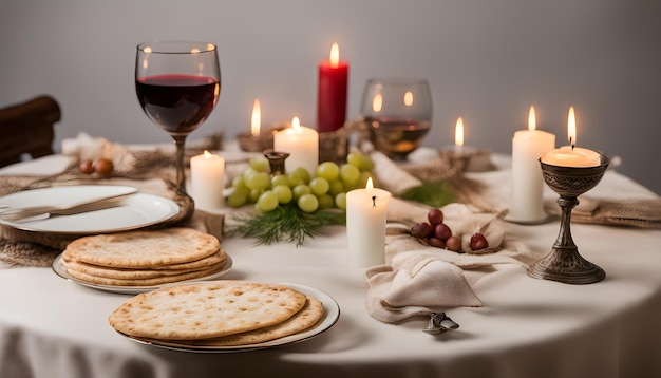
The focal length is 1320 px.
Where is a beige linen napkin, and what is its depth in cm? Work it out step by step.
Position in the image: (435, 266)
Edge pixels: (365, 298), (503, 228)
Size in the image = √((503 − 365)² + (298 − 228)²) = 155 px
Actual size ≈ 16.1 cm
Depth = focal length × actual size / size in the image = 1320 × 16.1 / 155 = 137.1 cm
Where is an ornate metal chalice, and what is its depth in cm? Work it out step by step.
Position in the image: (564, 244)
Edge pixels: (564, 282), (574, 167)
Size in the image = √((574 − 564)² + (282 − 167)²) = 115 px
Actual size ≈ 12.4 cm
Depth = focal length × actual size / size in the image = 1320 × 12.4 / 115 = 142.3 cm
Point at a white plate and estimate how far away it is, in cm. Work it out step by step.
Position in the image: (278, 342)
Edge pixels: (119, 334), (339, 313)
Size in the image = √((339 − 119)² + (334 − 313)²) = 221 px
Actual size ≈ 21.3 cm
Depth = focal length × actual size / size in the image = 1320 × 21.3 / 221 = 127.2 cm
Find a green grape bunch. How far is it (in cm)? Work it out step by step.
Position in the image: (300, 185)
Edge pixels: (227, 196), (373, 176)
Size in the image = √((373 − 227)² + (196 − 176)²) = 147 px
Actual size ≈ 19.1 cm
Depth = focal length × actual size / size in the image = 1320 × 19.1 / 147 = 171.5 cm
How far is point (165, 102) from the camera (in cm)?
161.9
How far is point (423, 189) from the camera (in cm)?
179.7
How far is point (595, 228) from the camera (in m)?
1.624
